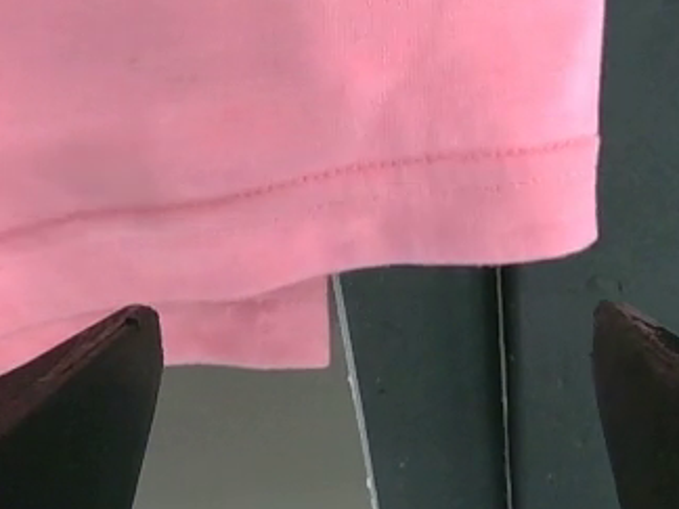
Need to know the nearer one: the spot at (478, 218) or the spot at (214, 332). the spot at (478, 218)
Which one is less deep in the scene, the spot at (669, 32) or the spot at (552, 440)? the spot at (669, 32)
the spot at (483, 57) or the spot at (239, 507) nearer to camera the spot at (483, 57)
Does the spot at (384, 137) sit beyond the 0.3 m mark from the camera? no
